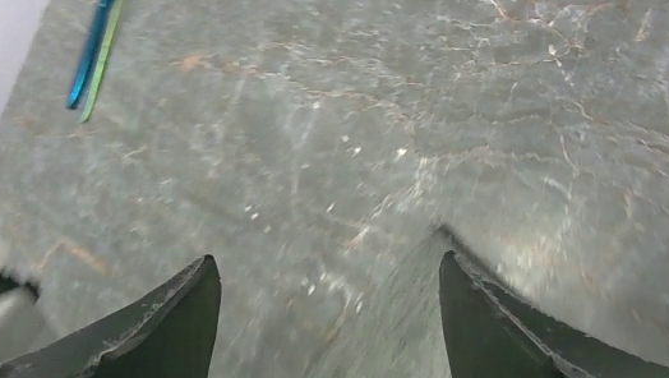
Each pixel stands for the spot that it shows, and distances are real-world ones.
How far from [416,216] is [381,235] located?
2.1 cm

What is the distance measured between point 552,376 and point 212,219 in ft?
0.947

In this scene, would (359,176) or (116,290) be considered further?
(116,290)

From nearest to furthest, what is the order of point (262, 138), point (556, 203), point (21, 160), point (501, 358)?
point (501, 358), point (556, 203), point (262, 138), point (21, 160)

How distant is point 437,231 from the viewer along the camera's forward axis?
0.805ft

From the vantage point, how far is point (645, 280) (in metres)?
0.192

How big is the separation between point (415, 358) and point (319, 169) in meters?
0.110

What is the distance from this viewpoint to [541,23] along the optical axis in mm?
232

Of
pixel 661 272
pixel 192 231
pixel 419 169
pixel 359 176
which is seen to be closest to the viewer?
pixel 661 272

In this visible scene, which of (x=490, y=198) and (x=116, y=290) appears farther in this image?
(x=116, y=290)

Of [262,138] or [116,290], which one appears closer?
[262,138]

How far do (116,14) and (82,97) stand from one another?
7.7cm

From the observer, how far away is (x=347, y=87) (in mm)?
293

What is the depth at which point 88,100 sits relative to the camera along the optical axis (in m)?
0.468

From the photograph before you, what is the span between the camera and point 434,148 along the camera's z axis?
253 mm

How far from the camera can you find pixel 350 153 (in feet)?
0.929

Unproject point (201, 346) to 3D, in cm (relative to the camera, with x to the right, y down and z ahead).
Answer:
(-3.1, 3.6, 12.6)

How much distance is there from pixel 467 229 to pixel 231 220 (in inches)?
5.98

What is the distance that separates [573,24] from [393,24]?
89 millimetres

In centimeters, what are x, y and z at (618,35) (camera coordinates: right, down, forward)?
(10.9, -5.9, 21.2)

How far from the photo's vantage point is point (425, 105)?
261 millimetres

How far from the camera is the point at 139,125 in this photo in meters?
0.412

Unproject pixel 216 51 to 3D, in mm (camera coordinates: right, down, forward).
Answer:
(-78, -91, 369)
